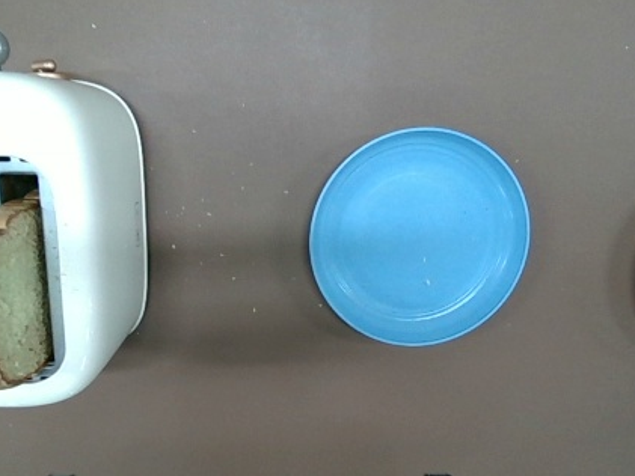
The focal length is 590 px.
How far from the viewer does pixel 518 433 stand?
598 millimetres

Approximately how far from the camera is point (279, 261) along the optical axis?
54.3 centimetres

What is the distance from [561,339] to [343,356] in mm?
217

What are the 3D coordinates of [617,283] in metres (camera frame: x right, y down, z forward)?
(0.290, 0.045, 0.577)

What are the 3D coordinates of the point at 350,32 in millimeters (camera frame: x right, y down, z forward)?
(28, -176, 511)

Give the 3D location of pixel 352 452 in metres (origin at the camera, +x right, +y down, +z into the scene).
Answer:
(0.035, 0.219, 0.588)

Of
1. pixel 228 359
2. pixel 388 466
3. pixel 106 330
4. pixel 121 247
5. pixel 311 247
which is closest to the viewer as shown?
pixel 106 330

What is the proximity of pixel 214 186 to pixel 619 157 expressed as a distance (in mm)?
371

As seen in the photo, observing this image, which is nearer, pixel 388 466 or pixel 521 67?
pixel 521 67

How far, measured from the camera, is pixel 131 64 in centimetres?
49.9

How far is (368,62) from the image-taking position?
0.517 meters

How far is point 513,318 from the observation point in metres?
0.574

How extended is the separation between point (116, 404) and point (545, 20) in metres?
0.529

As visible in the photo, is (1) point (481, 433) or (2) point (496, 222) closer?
(2) point (496, 222)

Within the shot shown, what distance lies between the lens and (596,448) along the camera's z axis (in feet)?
2.000

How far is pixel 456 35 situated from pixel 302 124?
153mm

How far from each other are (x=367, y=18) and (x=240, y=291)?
266 millimetres

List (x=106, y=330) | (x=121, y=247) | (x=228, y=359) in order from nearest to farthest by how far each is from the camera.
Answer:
(x=106, y=330) → (x=121, y=247) → (x=228, y=359)

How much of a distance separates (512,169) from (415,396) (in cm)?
23.8

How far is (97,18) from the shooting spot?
0.490 meters

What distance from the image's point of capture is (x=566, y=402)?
0.596m

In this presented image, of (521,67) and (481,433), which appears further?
(481,433)

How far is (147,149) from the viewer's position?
0.514 meters
